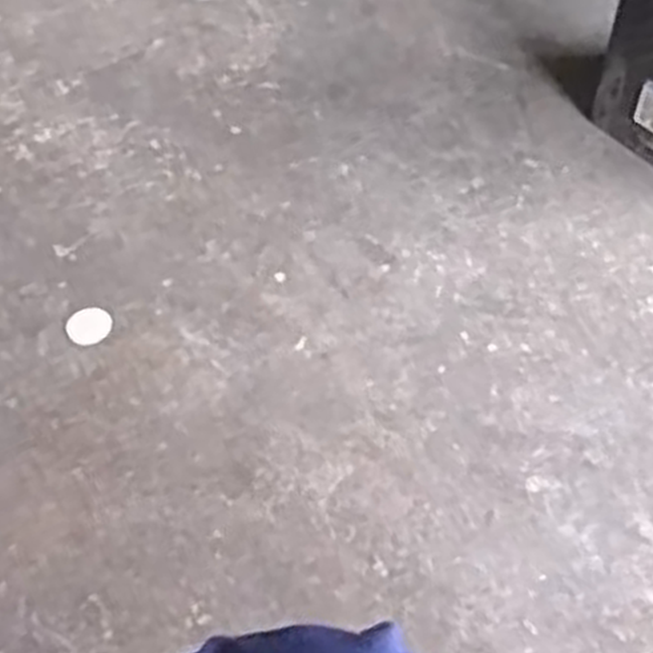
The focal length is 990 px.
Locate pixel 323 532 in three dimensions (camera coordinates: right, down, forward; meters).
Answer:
(0.000, 0.143, 0.718)

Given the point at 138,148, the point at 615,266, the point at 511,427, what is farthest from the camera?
the point at 138,148

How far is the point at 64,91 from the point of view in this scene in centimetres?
96.7

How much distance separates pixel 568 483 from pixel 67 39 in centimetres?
65.5

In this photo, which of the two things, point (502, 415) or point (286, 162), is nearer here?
point (502, 415)

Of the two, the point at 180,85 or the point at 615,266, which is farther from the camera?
the point at 180,85

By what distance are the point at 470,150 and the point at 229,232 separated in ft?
0.781

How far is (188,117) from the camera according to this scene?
94.5 centimetres

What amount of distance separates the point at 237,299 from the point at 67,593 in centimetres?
25.7

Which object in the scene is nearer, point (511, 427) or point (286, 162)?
point (511, 427)

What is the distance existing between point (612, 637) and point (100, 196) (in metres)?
0.556

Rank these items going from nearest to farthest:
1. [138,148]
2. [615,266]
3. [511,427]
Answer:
[511,427] → [615,266] → [138,148]

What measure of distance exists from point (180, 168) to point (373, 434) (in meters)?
0.319

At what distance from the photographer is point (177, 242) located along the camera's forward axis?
860 millimetres

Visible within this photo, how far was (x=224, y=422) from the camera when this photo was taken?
0.762 meters

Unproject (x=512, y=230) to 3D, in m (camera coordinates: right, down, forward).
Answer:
(0.165, -0.085, 0.861)

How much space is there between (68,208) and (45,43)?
218 millimetres

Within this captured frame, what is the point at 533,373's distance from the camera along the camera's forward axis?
2.564ft

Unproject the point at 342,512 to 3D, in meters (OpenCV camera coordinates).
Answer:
(0.013, 0.131, 0.725)

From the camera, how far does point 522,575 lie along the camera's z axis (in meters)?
0.696

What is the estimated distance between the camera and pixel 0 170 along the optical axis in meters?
0.909

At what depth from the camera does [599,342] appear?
0.794 m

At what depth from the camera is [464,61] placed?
980 mm
